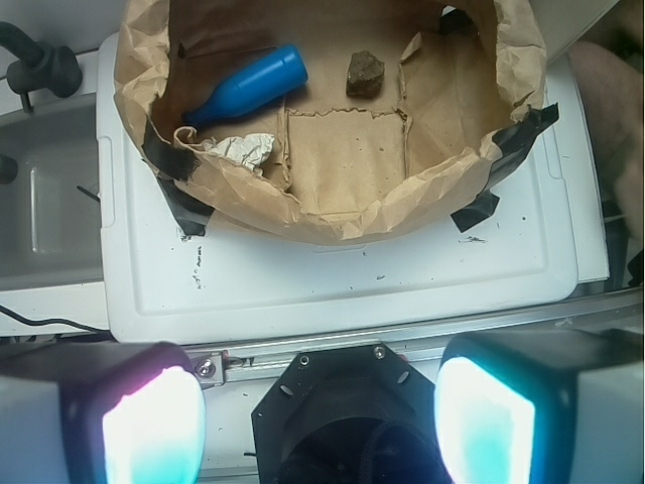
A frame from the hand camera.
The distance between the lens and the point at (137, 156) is 292 mm.
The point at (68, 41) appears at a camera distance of 298 mm.
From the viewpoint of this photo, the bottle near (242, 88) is 265 mm away.
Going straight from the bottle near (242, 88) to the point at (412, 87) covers 148 mm.
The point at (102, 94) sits 297 mm from the camera.
